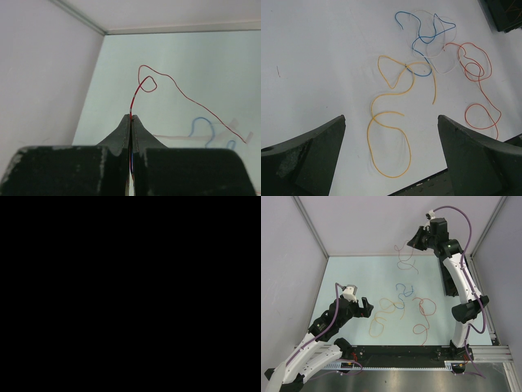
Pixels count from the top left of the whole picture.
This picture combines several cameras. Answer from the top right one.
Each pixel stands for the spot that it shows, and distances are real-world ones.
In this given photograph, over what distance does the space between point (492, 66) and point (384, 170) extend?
0.45 meters

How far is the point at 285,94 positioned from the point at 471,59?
494mm

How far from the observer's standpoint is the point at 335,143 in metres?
0.12

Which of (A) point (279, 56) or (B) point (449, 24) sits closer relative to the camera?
(A) point (279, 56)

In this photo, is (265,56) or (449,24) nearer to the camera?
(265,56)

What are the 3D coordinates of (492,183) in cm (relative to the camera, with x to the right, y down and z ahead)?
(4.4, 3.7, 6.9)

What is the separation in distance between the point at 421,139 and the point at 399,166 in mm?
81

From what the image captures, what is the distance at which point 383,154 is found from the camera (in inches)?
13.74

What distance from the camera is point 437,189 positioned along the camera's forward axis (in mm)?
362

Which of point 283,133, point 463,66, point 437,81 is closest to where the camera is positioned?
point 283,133

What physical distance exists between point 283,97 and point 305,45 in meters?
0.12

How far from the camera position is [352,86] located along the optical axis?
362 mm

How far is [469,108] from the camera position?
437 mm

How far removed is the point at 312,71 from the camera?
0.35m

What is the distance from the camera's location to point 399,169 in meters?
0.35

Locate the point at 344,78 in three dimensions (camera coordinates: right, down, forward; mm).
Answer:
(-109, -47, 362)

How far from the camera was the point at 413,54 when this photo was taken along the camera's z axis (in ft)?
1.40
